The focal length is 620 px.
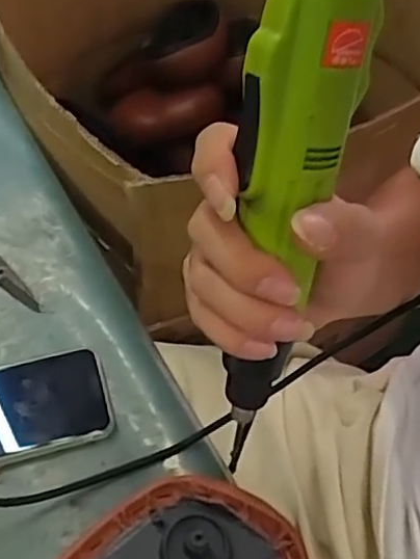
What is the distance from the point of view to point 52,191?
625 mm

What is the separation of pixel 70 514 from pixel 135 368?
120 mm

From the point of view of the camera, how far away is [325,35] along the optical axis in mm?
237

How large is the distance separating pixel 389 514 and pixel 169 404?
0.592 ft

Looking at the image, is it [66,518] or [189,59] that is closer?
[66,518]

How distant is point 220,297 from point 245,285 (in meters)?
0.019

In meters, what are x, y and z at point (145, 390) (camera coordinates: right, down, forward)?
(-0.053, 0.088, 0.507)

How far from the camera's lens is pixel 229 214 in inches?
10.25

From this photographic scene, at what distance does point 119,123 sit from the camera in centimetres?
99.3

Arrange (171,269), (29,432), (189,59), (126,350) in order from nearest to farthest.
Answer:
(29,432) < (126,350) < (171,269) < (189,59)

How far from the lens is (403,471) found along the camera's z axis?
49.1cm

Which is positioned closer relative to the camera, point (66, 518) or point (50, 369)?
point (66, 518)

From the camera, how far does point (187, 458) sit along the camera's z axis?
0.484 meters

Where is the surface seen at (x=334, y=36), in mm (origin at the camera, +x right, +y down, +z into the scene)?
(49, -95, 237)

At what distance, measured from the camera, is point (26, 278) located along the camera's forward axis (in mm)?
561

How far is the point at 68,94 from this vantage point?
3.377 ft

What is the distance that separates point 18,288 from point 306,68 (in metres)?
0.388

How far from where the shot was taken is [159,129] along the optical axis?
37.96 inches

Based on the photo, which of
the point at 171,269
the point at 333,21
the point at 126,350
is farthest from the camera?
the point at 171,269

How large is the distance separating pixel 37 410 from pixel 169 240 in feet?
0.696

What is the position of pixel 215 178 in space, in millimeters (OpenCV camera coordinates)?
(2, -43, 262)

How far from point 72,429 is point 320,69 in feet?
1.112

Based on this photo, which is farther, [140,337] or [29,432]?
[140,337]
